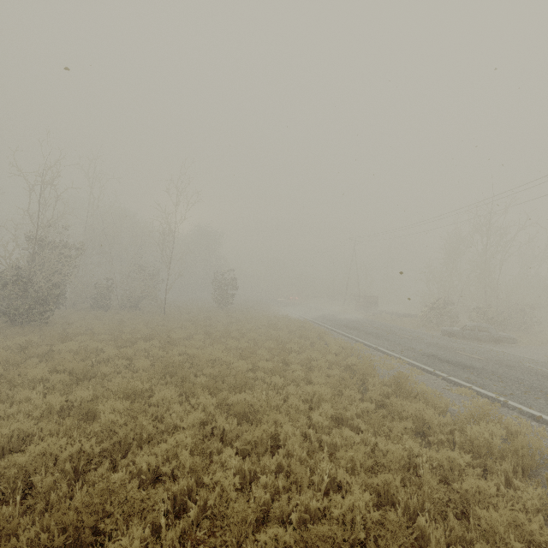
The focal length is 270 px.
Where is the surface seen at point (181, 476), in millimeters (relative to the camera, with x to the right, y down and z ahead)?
(-1480, 3256, 4406)

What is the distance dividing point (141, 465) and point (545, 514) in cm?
636

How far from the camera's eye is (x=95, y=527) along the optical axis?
3.56m

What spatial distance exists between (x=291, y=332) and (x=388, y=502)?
1439 cm

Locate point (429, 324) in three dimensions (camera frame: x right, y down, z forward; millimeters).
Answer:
(13914, 4485, 24531)

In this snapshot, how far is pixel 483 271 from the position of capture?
25.0m

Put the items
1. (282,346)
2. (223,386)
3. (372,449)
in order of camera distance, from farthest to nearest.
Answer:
(282,346) → (223,386) → (372,449)

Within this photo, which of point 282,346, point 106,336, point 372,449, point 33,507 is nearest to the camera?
point 33,507

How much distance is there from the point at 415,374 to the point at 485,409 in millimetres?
4903

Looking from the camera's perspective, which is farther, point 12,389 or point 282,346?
point 282,346

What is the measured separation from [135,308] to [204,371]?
68.7 feet

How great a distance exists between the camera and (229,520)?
3.40 m

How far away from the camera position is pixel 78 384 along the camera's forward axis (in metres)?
8.49

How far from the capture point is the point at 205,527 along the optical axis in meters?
3.83

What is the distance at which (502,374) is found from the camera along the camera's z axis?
10.4 m

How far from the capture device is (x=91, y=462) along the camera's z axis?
16.8 ft

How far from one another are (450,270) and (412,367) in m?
19.7

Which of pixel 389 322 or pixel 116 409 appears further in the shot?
pixel 389 322

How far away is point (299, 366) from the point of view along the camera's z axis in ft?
32.6

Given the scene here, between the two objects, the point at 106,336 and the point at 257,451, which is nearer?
the point at 257,451

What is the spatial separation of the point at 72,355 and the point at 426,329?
25242mm

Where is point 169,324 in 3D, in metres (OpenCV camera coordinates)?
(-7.75, 3.70, 20.23)

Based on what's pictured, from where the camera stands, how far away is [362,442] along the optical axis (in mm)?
5945
